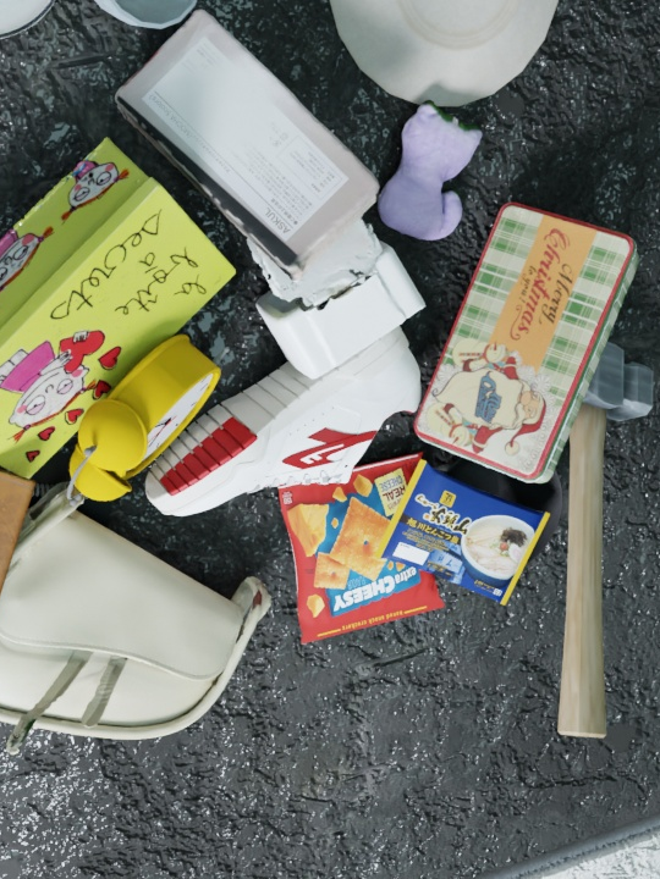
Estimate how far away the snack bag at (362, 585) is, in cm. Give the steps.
Edge pixels: (358, 468), (382, 623)
Actual size across the view ≈ 13.5 cm
Apparent size = sqrt((382 - 358)^2 + (623 - 468)^2) = 157 px
Focal length ≈ 1120 px
Depth = focal length * actual size / apparent size = 1120 * 13.5 / 157 = 96.3 cm
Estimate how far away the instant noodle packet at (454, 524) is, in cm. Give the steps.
Edge pixels: (398, 509), (526, 563)
Actual size across the view ≈ 11.5 cm
Apparent size = sqrt((526 - 398)^2 + (563 - 509)^2) = 139 px
Depth = focal length * actual size / apparent size = 1120 * 11.5 / 139 = 92.7 cm
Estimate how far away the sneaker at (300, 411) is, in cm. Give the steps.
Edge pixels: (145, 475), (421, 390)
Actual size across the view ≈ 23.0 cm
Apparent size = sqrt((421 - 145)^2 + (475 - 390)^2) = 289 px
Depth = focal length * actual size / apparent size = 1120 * 23.0 / 289 = 89.1 cm
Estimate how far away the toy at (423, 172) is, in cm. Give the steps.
Edge pixels: (451, 117), (409, 236)
Actual size across the view ≈ 9.9 cm
Apparent size = sqrt((451 - 409)^2 + (236 - 117)^2) = 126 px
Depth = focal length * actual size / apparent size = 1120 * 9.9 / 126 = 88.0 cm
